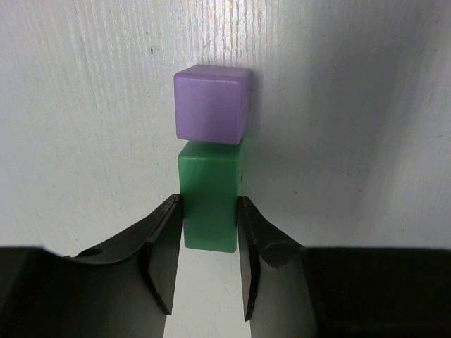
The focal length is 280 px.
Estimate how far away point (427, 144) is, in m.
0.134
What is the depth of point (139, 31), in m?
0.139
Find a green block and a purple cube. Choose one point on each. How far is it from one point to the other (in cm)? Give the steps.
Green block: pixel (208, 165), depth: about 13.1 cm
Purple cube: pixel (212, 93), depth: about 11.5 cm
Difference in the image plane: about 3.0 cm
Depth difference = 13.1 - 11.5 = 1.6 cm
Distance = sqrt(difference in the image plane^2 + depth difference^2) = sqrt(3.0^2 + 1.6^2) = 3.4 cm
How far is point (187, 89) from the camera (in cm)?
11.7
